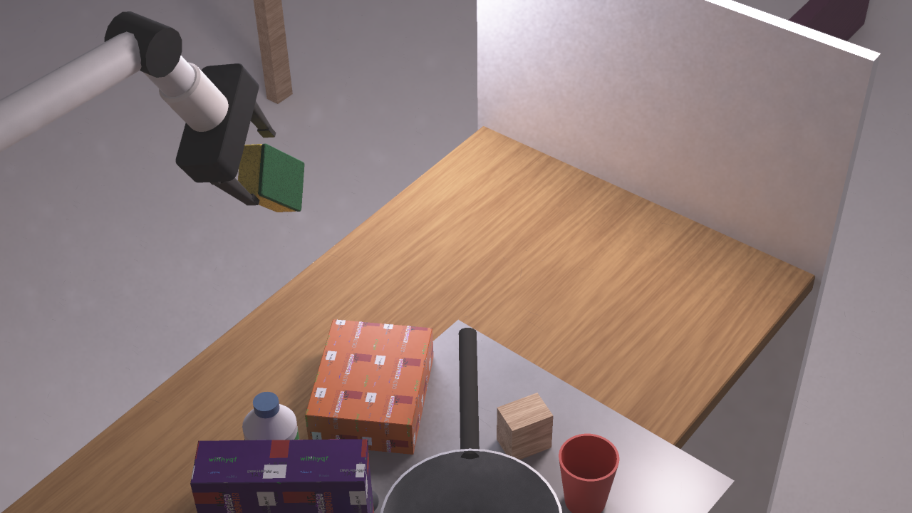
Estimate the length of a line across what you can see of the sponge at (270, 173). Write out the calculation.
Physical size: about 7.7 cm
Edges: (268, 209), (272, 147)
Size in the image = sqrt((272 - 268)^2 + (209 - 147)^2) = 62 px
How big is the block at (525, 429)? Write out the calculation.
Physical size: about 7.1 cm
Edges: (515, 401), (534, 453)
Size in the image = sqrt((534 - 515)^2 + (453 - 401)^2) = 55 px
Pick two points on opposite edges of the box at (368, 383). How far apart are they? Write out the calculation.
Physical size: about 13.9 cm
Edges: (317, 374), (425, 393)
Size in the image = sqrt((425 - 317)^2 + (393 - 374)^2) = 110 px
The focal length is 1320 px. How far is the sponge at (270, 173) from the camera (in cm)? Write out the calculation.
Depth = focal length * physical size / size in the image = 1320 * 7.7 / 62 = 163.9 cm
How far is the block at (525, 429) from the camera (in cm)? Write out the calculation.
Depth = focal length * physical size / size in the image = 1320 * 7.1 / 55 = 170.4 cm
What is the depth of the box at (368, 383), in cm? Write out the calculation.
Depth = focal length * physical size / size in the image = 1320 * 13.9 / 110 = 166.8 cm
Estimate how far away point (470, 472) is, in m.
1.527
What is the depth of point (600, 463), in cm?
157.5
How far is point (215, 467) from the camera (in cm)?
136.5
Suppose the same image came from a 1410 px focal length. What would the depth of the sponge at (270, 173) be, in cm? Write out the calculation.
Depth = focal length * physical size / size in the image = 1410 * 7.7 / 62 = 175.1 cm
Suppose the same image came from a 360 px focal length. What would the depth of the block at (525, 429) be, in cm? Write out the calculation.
Depth = focal length * physical size / size in the image = 360 * 7.1 / 55 = 46.5 cm
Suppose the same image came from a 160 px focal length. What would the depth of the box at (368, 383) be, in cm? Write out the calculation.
Depth = focal length * physical size / size in the image = 160 * 13.9 / 110 = 20.2 cm
